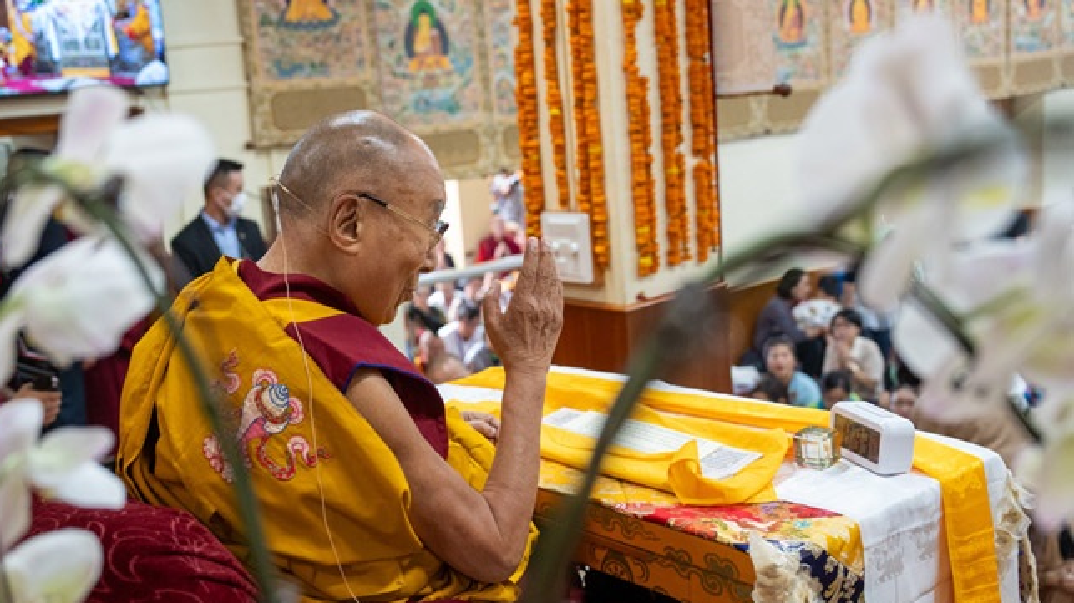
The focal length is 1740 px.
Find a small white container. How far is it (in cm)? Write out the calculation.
Pixel: (874, 436)
Edges: (830, 410), (912, 463)
Apparent size = √((912 − 830)² + (463 − 410)²) = 98 px
Physical size ≈ 14.0 cm
Distance from the camera = focal length × physical size ÷ apparent size = 1740 × 14.0 ÷ 98 = 248.6 cm
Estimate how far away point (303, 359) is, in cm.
235.8
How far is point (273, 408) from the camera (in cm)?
235.0
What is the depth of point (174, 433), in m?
2.388
